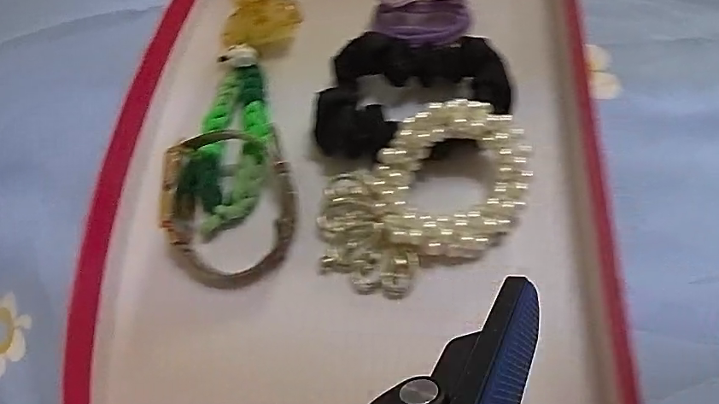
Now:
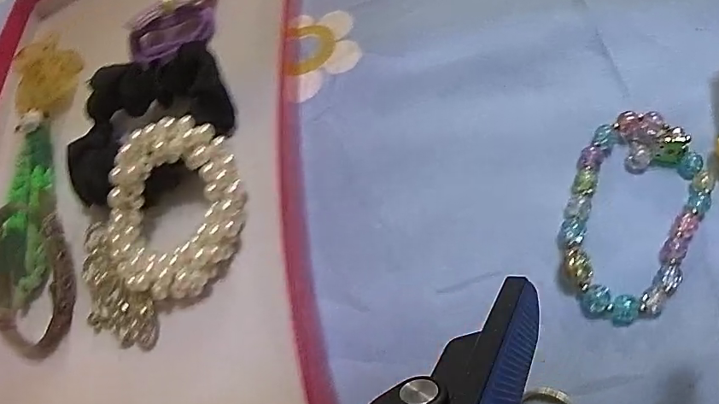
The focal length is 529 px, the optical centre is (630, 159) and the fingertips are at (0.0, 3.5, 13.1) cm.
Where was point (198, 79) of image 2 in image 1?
[486, 72]
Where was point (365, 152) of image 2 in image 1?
[627, 166]
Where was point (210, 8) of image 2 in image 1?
[466, 7]
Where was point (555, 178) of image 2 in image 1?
out of view
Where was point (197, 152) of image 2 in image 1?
[497, 136]
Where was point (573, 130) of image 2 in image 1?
out of view
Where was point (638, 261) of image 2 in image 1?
out of view
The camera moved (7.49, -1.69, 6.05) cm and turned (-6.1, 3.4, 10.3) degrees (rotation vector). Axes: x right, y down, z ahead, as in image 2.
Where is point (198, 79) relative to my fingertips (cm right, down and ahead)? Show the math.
Same point in image 1: (486, 72)
Lens distortion: too large to triangulate
Depth ≈ 14.0 cm
Right of the camera ≈ -15.4 cm
Down from the camera ≈ -2.8 cm
From the fingertips = (right, down, depth) - fingertips = (-15.4, -2.8, 14.0) - (0.0, 3.5, 13.1) = (-15.4, -6.3, 0.9) cm
Would the fingertips close on that exact spot? no
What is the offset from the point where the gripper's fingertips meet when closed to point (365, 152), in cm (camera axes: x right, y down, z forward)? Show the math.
Same point in image 1: (627, 166)
Lens distortion: too large to triangulate
Depth ≈ 16.4 cm
Right of the camera ≈ -9.0 cm
Down from the camera ≈ -0.2 cm
From the fingertips = (right, down, depth) - fingertips = (-9.0, -0.2, 16.4) - (0.0, 3.5, 13.1) = (-9.0, -3.7, 3.3) cm
Would the fingertips close on that exact spot? no
